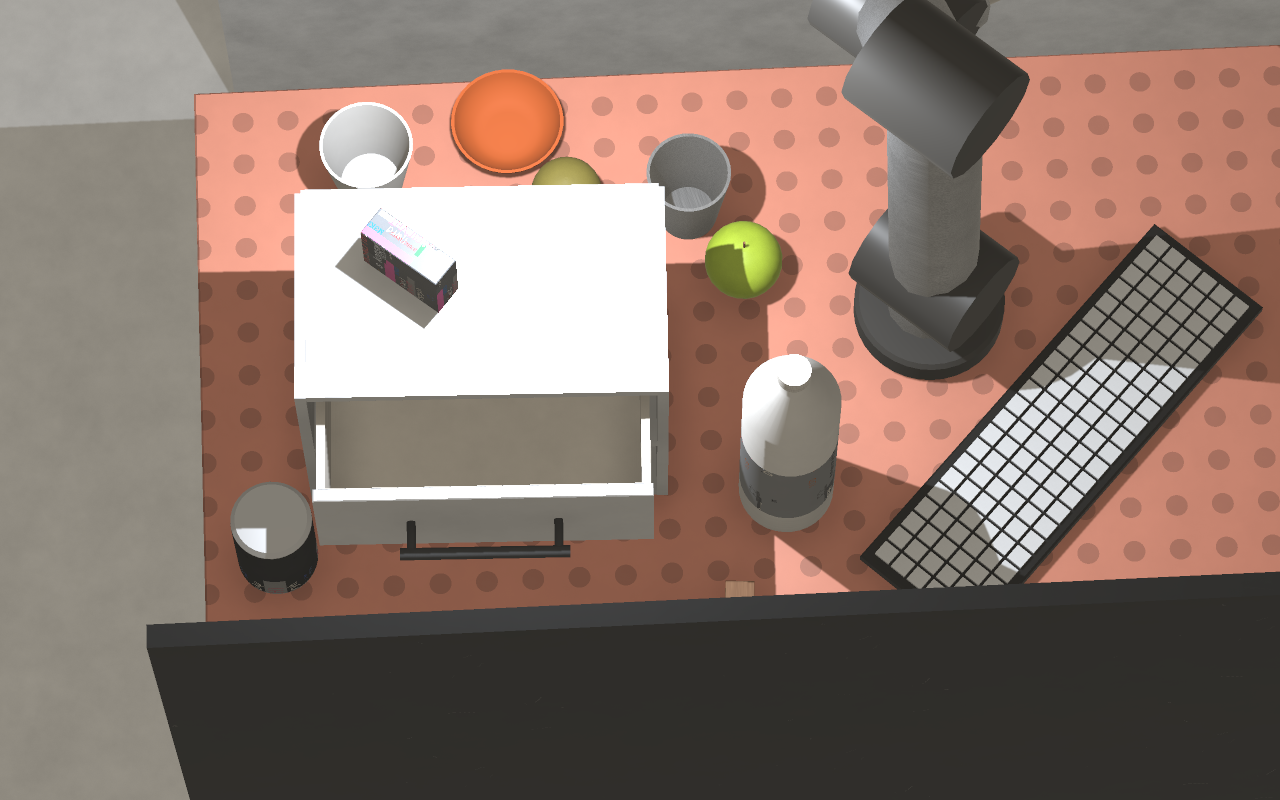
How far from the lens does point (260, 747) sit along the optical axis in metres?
4.73

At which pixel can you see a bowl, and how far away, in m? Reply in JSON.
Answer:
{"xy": [507, 121], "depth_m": 5.205}

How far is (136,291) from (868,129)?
1159 mm

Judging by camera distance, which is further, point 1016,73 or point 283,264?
point 283,264

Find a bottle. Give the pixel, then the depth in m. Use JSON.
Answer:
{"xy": [789, 442], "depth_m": 4.845}

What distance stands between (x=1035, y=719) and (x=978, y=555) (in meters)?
0.32

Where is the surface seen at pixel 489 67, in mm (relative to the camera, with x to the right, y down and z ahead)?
(-167, -368, 6064)

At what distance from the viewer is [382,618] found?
4457mm

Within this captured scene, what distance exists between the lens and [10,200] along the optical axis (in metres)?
6.09

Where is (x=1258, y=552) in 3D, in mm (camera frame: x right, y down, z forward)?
(572, 141, 5060)

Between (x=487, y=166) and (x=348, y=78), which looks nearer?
(x=487, y=166)

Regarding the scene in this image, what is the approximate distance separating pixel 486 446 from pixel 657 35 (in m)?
1.16

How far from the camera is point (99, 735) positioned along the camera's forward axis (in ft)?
19.30

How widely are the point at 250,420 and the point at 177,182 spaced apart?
41.00 inches

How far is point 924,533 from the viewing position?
16.564 ft

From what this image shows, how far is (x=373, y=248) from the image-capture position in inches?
189.51

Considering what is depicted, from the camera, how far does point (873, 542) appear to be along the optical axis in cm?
505.0

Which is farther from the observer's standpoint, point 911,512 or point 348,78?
point 348,78

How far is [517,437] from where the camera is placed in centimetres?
494.4
